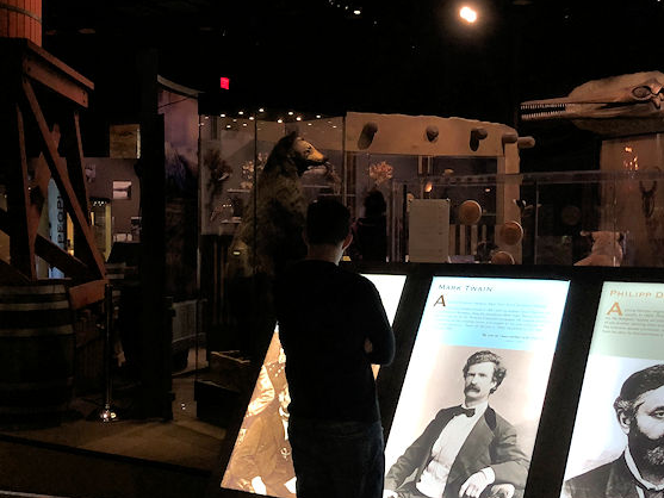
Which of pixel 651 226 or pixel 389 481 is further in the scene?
pixel 651 226

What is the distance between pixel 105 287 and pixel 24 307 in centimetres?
81

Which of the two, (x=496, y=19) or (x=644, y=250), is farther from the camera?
(x=496, y=19)

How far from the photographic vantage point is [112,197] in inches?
486

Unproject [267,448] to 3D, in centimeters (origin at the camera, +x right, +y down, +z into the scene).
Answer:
(-25, 79, 363)

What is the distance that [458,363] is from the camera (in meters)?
3.23

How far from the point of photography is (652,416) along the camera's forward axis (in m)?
2.73

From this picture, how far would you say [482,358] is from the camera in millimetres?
3187

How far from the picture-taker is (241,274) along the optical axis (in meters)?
6.20

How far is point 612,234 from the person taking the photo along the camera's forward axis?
3.88m

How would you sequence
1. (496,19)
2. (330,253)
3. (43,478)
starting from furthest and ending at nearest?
(496,19)
(43,478)
(330,253)

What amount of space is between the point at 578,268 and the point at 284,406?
4.32 feet

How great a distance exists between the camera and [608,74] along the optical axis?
37.4 feet

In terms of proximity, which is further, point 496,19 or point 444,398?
point 496,19

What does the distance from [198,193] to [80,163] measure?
1535 millimetres

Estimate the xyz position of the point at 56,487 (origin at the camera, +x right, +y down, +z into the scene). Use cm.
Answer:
(-158, 137, 529)

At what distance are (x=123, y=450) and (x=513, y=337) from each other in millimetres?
2803

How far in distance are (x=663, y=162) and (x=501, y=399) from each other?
1.61m

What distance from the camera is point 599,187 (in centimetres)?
393

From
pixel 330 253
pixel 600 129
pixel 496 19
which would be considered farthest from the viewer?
pixel 496 19

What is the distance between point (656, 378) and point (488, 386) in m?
0.57

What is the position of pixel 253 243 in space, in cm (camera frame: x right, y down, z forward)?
(-50, -3, 588)

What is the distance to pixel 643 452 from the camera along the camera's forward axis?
106 inches
